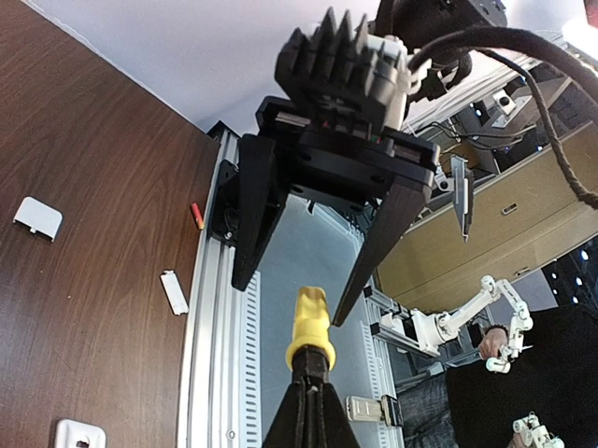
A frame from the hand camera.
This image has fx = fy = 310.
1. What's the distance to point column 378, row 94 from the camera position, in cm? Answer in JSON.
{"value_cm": 8.7}
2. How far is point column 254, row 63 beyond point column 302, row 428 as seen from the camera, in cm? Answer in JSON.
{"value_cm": 50.6}
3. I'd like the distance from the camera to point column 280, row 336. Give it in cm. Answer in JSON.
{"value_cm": 50.7}
